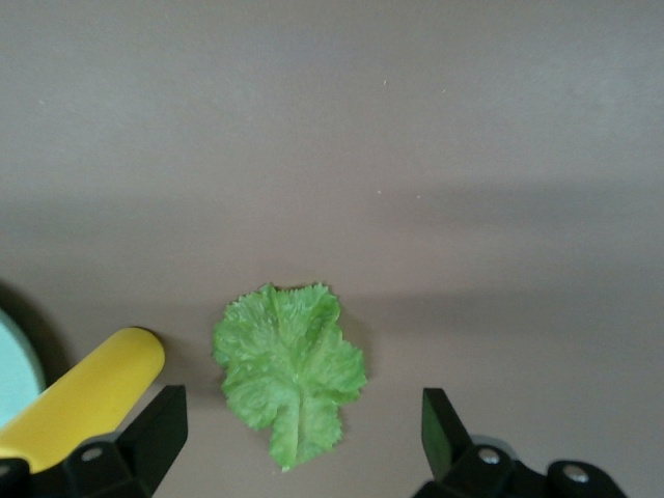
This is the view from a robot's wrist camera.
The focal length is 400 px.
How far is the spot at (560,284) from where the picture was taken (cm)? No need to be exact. 30 centimetres
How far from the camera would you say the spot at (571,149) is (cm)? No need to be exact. 27 centimetres
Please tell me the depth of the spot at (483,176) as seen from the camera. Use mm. 280 millimetres
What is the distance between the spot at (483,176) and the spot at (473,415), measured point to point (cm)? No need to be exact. 20 centimetres
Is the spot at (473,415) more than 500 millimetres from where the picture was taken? no
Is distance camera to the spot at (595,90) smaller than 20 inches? yes
